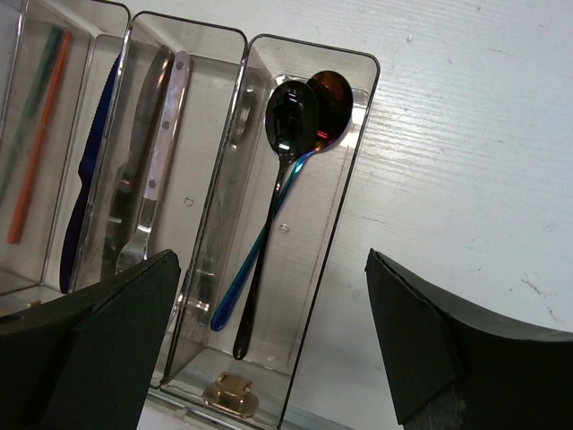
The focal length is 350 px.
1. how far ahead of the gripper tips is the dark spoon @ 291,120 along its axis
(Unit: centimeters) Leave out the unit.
11.6
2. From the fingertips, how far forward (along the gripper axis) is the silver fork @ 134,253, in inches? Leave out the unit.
2.8
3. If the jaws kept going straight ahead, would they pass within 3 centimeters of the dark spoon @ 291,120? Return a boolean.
True
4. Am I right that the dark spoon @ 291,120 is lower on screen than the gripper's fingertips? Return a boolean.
False
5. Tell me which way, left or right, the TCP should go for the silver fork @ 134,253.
left
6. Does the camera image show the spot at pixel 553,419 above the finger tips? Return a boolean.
False
